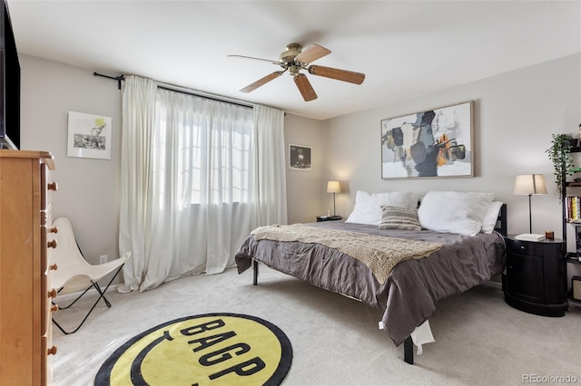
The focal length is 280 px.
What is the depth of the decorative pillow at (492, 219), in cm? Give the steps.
Edges: (497, 201), (485, 233)
True size ~ 37.5 cm
Apparent size = sqrt((497 - 485)**2 + (233 - 201)**2) = 34 px
Distance from the camera = focal length * true size / apparent size = 280 * 37.5 / 34 = 308.8 cm
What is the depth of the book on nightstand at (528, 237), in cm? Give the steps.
Edges: (515, 236), (545, 239)
True size ~ 28.9 cm
Apparent size = sqrt((545 - 515)**2 + (239 - 236)**2) = 30 px
Distance from the camera = focal length * true size / apparent size = 280 * 28.9 / 30 = 269.7 cm
